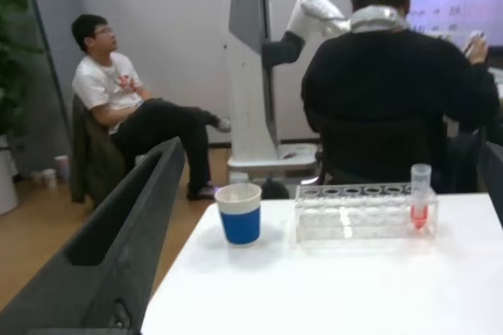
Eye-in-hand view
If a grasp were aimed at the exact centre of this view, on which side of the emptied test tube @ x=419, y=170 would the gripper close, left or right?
left
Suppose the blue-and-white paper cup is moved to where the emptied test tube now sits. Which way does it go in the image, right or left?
right
